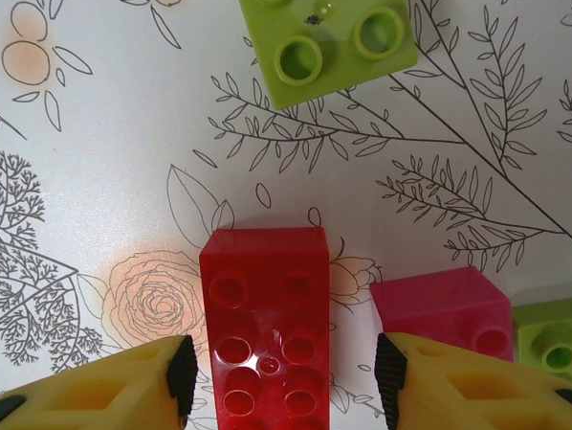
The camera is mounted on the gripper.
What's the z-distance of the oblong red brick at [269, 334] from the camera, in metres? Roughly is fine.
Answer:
around 0.09 metres
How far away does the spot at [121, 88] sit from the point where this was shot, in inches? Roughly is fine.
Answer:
around 4 inches
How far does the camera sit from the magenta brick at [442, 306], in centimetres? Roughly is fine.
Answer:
around 9 centimetres
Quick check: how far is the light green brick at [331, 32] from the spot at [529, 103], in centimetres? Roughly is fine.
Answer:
around 6 centimetres
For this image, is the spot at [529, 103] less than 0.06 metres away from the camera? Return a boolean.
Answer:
false
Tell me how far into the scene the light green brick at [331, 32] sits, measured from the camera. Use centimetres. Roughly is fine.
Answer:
around 7 centimetres
